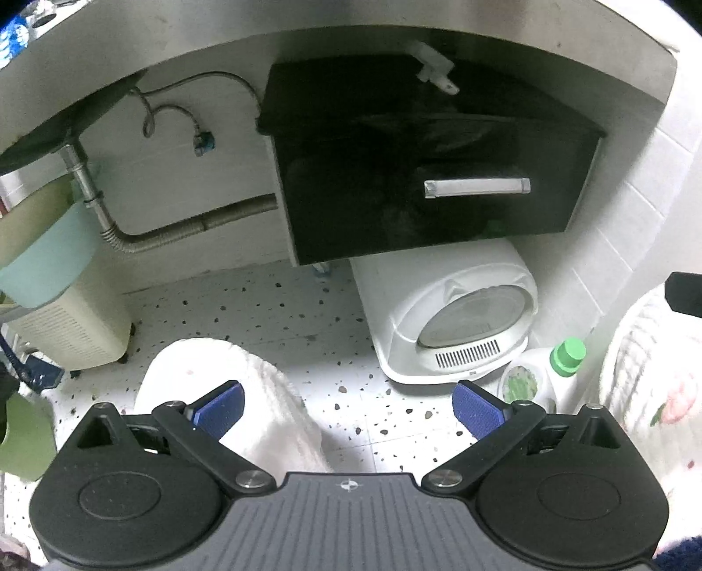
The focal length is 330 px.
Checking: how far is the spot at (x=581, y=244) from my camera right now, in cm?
About 45.4 cm
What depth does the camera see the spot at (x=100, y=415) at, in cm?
About 7.2 cm
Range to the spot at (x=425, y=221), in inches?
About 16.0 in
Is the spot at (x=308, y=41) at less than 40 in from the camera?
Yes
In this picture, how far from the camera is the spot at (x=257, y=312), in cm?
About 88.9 cm
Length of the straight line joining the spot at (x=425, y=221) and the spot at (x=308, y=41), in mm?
About 522 mm
